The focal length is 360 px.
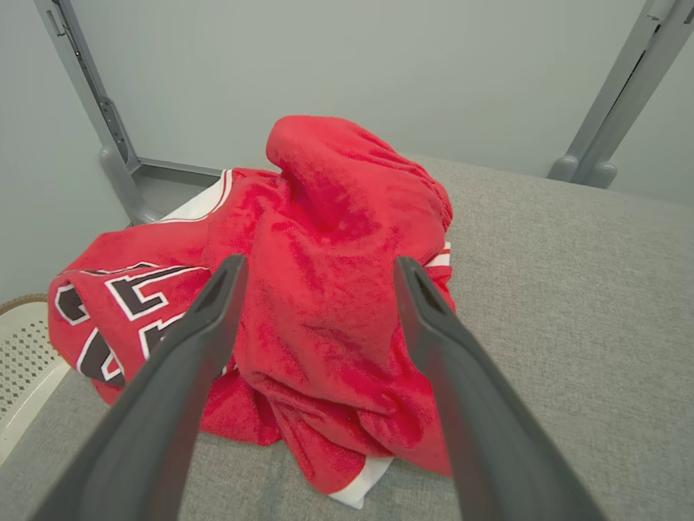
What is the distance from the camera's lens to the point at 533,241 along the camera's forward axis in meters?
0.31

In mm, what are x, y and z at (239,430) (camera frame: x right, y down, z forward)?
(-57, 90, 184)

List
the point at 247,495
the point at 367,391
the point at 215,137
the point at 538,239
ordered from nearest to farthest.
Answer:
1. the point at 367,391
2. the point at 247,495
3. the point at 538,239
4. the point at 215,137

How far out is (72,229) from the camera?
564 millimetres

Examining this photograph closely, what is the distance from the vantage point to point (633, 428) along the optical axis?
0.695 feet

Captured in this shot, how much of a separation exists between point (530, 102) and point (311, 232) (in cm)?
58.7

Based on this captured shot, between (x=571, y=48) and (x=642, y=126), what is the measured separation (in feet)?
0.61

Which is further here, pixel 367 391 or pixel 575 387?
pixel 575 387

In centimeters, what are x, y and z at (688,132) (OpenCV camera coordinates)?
(54.5, -20.4, 58.6)

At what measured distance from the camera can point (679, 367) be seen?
0.24 m

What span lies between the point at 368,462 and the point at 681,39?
691mm

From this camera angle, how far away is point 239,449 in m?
0.19

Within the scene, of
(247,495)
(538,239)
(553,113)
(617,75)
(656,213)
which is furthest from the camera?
(553,113)

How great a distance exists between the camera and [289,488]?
18.3 cm

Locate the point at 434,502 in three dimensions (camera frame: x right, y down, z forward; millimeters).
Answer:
(44, 122, 184)

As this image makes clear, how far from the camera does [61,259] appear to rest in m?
0.56

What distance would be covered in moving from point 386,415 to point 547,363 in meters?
0.13

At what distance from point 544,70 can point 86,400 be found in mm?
708

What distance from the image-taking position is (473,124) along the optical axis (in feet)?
2.12

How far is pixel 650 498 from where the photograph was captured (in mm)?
190

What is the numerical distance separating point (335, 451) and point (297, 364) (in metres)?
0.05

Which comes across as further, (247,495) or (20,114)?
(20,114)

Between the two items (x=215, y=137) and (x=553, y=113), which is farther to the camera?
(x=215, y=137)
